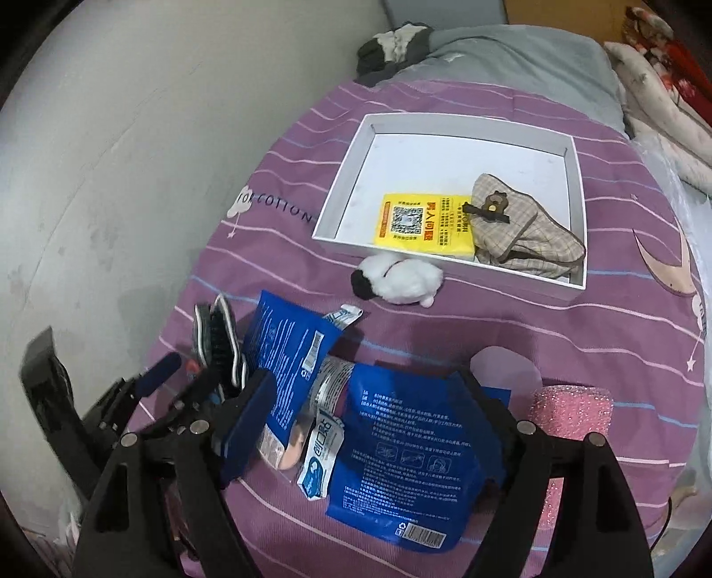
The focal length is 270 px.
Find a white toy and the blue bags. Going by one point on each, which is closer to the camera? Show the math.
White toy: pixel (398, 278), depth ~ 22.0 cm
Blue bags: pixel (400, 449), depth ~ 14.2 cm
Depths: 14.2 < 22.0
Closer to the camera: blue bags
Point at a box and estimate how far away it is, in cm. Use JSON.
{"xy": [338, 195], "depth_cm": 29.7}
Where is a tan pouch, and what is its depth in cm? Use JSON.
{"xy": [525, 235], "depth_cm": 19.0}
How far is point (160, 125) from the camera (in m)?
0.289
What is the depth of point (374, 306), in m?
0.238
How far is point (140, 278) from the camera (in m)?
0.357
